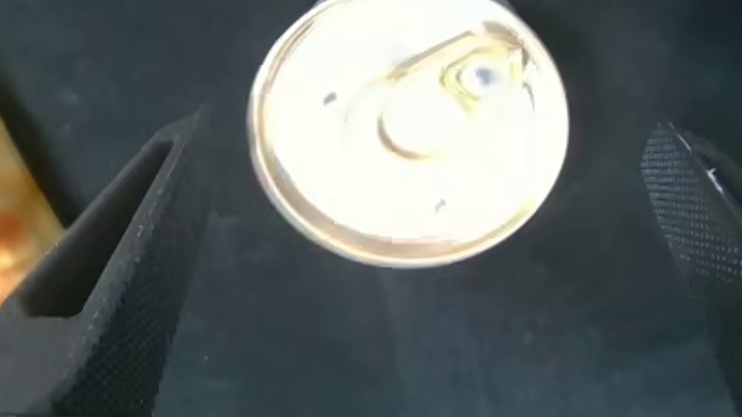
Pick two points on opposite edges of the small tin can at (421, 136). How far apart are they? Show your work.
Actual size ≈ 6.9 cm
Edges: (308, 13), (510, 233)
Apparent size = √((510 − 308)² + (233 − 13)²) = 299 px
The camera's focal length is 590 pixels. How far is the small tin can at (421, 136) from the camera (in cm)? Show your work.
Distance from the camera = focal length × actual size ÷ apparent size = 590 × 6.9 ÷ 299 = 13.6 cm
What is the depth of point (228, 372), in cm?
21.4
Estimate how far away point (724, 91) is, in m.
0.15
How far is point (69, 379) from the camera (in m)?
0.07
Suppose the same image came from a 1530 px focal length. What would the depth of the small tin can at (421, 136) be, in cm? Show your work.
Distance from the camera = focal length × actual size ÷ apparent size = 1530 × 6.9 ÷ 299 = 35.3 cm
